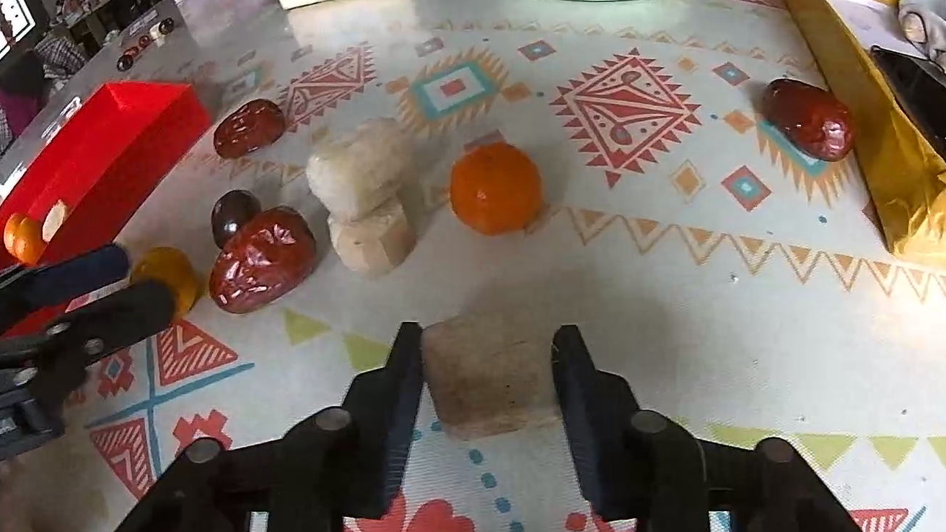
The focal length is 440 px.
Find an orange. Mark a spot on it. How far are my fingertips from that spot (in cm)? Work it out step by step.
Where the fingertips would meet: pixel (489, 343), depth ≈ 12.9 cm
Orange: pixel (493, 190), depth ≈ 14.4 cm
Forward = object depth − fingertip depth = 14.4 − 12.9 = 1.5 cm
Right of the fingertips ≈ 0.2 cm
Down from the fingertips ≈ -4.7 cm
Total distance = √(forward² + right² + down²) = √(1.5² + 0.2² + (-4.7)²) = 4.9 cm
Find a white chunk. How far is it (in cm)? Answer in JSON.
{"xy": [357, 170], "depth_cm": 13.7}
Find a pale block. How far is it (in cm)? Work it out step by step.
Location: (485, 366)
Opposite edges: (427, 382), (550, 366)
Size in pixels = √((550 − 427)² + (382 − 366)²) = 124 px
Real size ≈ 3.1 cm
Distance = focal length × real size / size in pixels = 440 × 3.1 / 124 = 11.0 cm
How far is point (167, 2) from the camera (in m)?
0.69
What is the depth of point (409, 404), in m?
0.09
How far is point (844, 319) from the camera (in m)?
0.11
